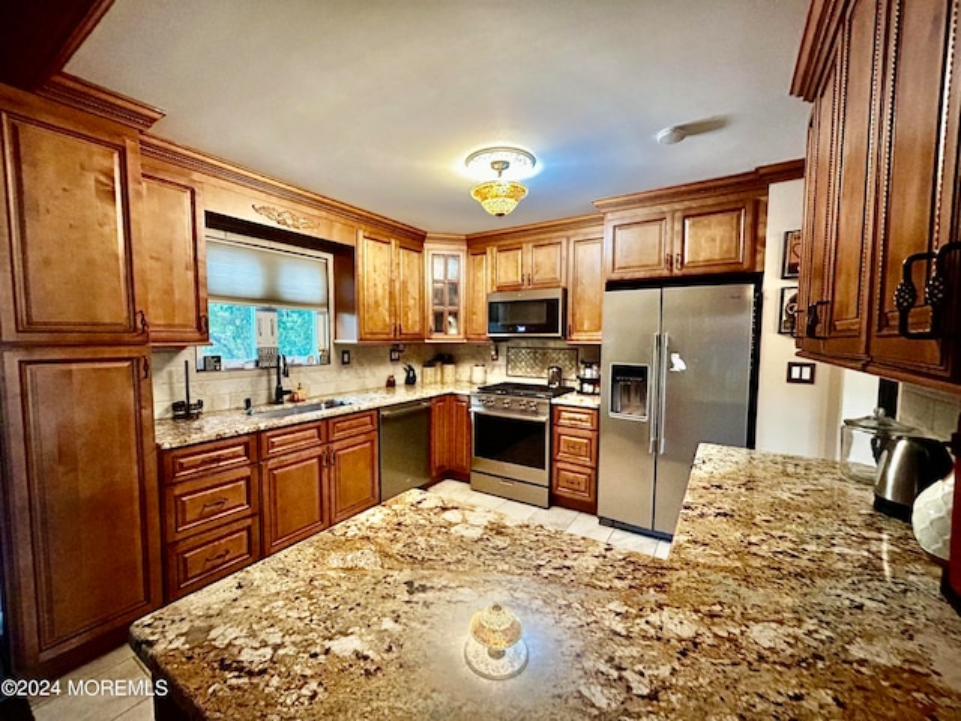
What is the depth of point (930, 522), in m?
0.910
